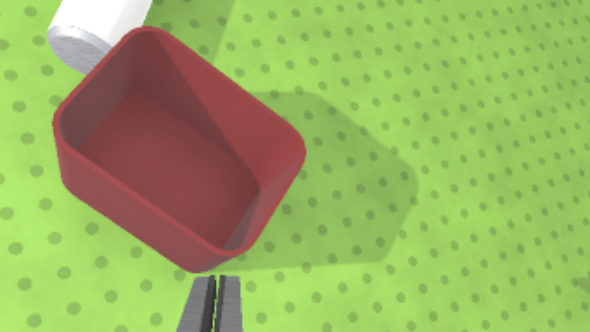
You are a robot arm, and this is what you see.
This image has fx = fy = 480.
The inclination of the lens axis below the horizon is 60°.
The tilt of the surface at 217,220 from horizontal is 0°.
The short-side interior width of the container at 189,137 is 90 millimetres.
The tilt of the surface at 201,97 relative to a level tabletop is 90°.
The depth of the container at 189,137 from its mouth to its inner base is 83 millimetres.
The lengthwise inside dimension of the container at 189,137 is 124 millimetres.
